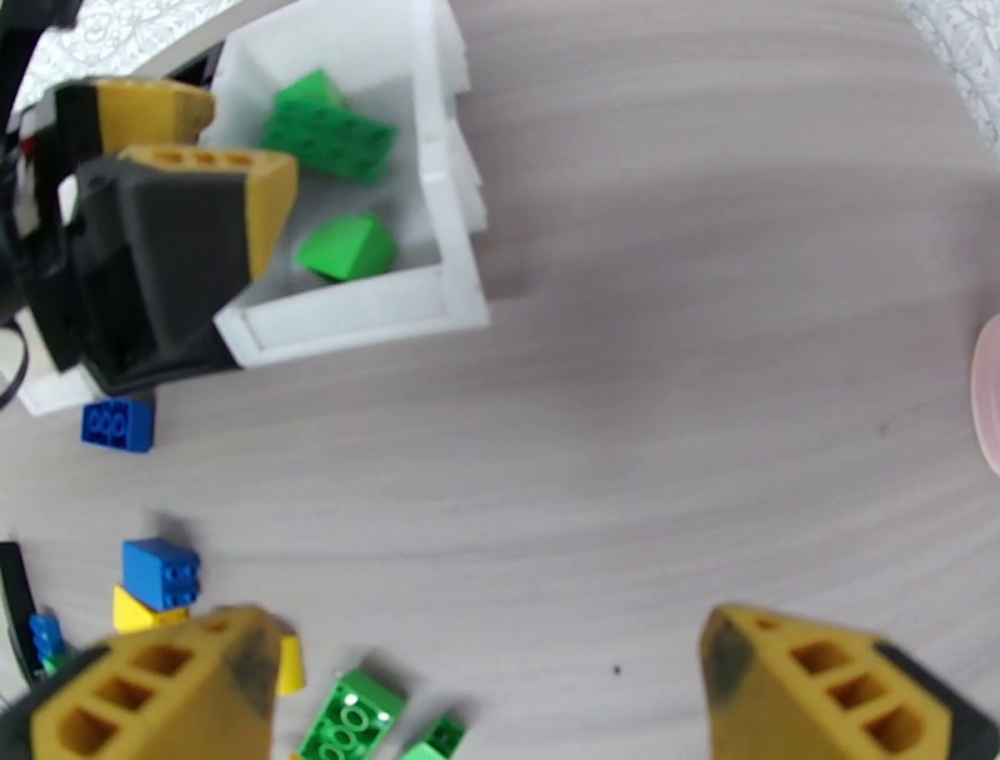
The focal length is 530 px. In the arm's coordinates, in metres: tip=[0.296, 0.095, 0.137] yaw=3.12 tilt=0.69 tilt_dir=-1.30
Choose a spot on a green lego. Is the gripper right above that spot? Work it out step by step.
Green lego: pixel (351, 246)
Spot straight below the gripper: (572, 552)
Offset right in the image ≈ -0.086 m
Offset up in the image ≈ 0.127 m
Image right, in the arm's axes = (cos(yaw), sin(yaw)) = (cos(3.12), sin(3.12)) = (-1.000, 0.022)
Image up, in the arm's axes = (-sin(yaw), cos(yaw)) = (-0.022, -1.000)
Move = offset right · image right + offset up · image up = -0.086 · (-1.000, 0.022) + 0.127 · (-0.022, -1.000) = (0.083, -0.129) m
New position = tip + move = (0.296, 0.095) + (0.083, -0.129) = (0.379, -0.034) m
Distance to move = √(0.083² + (-0.129)²) = 0.153 m
Lined up (within 0.02 m)? 0.153 ≥ 0.02, so no
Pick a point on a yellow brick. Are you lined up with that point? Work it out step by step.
Yellow brick: pixel (133, 615)
Spot straight below the gripper: (572, 552)
Offset right in the image ≈ -0.243 m
Offset up in the image ≈ -0.060 m
Image right, in the arm's axes = (cos(yaw), sin(yaw)) = (cos(3.12), sin(3.12)) = (-1.000, 0.022)
Image up, in the arm's axes = (-sin(yaw), cos(yaw)) = (-0.022, -1.000)
Move = offset right · image right + offset up · image up = -0.243 · (-1.000, 0.022) + (-0.060) · (-0.022, -1.000) = (0.244, 0.055) m
New position = tip + move = (0.296, 0.095) + (0.244, 0.055) = (0.540, 0.150) m
Distance to move = √(0.244² + 0.055²) = 0.250 m
Lined up (within 0.02 m)? 0.250 ≥ 0.02, so no
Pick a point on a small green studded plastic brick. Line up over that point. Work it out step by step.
Small green studded plastic brick: pixel (335, 140)
Spot straight below the gripper: (572, 552)
Offset right in the image ≈ -0.098 m
Offset up in the image ≈ 0.185 m
Image right, in the arm's axes = (cos(yaw), sin(yaw)) = (cos(3.12), sin(3.12)) = (-1.000, 0.022)
Image up, in the arm's axes = (-sin(yaw), cos(yaw)) = (-0.022, -1.000)
Move = offset right · image right + offset up · image up = -0.098 · (-1.000, 0.022) + 0.185 · (-0.022, -1.000) = (0.094, -0.187) m
New position = tip + move = (0.296, 0.095) + (0.094, -0.187) = (0.390, -0.092) m
Distance to move = √(0.094² + (-0.187)²) = 0.209 m
Lined up before moving (within 0.02 m)? 0.209 ≥ 0.02, so no
